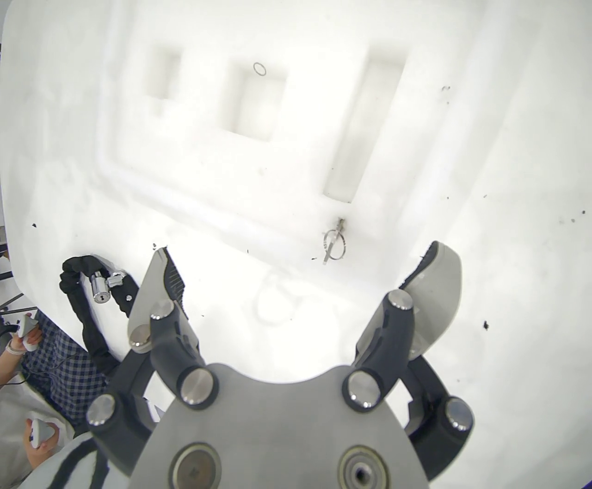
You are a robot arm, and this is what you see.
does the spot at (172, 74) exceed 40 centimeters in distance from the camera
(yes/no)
No.

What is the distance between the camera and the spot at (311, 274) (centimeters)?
About 21.0 centimeters.

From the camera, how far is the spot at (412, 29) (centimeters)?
About 11.9 centimeters.

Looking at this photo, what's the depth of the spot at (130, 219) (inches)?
About 11.0 inches.

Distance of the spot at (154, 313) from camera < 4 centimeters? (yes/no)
No.

